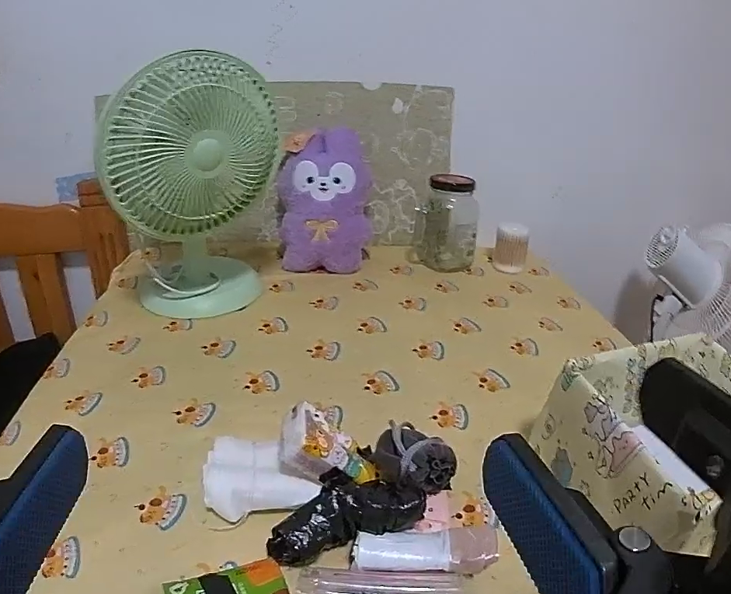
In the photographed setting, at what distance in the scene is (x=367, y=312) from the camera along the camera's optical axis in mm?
611

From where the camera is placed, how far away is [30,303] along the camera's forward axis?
749 millimetres

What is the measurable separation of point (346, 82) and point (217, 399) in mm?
532

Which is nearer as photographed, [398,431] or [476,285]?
[398,431]

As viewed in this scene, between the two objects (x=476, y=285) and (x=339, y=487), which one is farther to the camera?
(x=476, y=285)

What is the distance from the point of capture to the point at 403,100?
734 millimetres

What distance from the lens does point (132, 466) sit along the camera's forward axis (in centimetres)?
33.8

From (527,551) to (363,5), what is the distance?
2.509ft

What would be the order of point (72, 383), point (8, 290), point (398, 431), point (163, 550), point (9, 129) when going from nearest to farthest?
1. point (163, 550)
2. point (398, 431)
3. point (72, 383)
4. point (9, 129)
5. point (8, 290)

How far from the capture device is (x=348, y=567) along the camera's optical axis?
0.920 feet

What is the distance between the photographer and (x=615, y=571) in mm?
63

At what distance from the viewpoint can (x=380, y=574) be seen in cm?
26.2

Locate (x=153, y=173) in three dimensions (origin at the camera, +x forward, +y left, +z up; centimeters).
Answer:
(44.4, 21.4, 12.8)

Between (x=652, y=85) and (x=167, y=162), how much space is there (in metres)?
0.90

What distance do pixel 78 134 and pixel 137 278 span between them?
279 mm

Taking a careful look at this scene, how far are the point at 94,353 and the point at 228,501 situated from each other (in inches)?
11.47

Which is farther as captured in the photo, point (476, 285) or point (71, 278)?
point (71, 278)

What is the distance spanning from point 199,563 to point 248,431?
14.0 centimetres

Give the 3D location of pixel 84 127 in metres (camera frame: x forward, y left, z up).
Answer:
(0.657, 0.456, 0.287)

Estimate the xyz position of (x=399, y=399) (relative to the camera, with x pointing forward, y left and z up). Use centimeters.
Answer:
(45.0, -3.4, -9.7)

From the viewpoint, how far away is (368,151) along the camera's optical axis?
0.76m

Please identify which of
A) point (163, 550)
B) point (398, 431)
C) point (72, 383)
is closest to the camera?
point (163, 550)

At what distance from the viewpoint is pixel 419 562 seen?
0.871 feet
